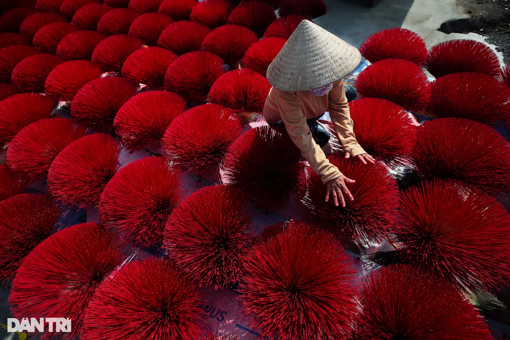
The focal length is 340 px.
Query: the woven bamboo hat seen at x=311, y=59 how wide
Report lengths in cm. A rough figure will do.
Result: Best guess: 39 centimeters.
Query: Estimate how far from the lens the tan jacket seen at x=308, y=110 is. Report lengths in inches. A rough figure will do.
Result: I'd estimate 70 inches.
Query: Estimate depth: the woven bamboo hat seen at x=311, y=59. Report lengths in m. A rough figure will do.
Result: Looks like 1.42 meters.
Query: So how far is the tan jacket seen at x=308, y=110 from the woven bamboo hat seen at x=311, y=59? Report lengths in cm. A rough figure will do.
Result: ~40 centimeters
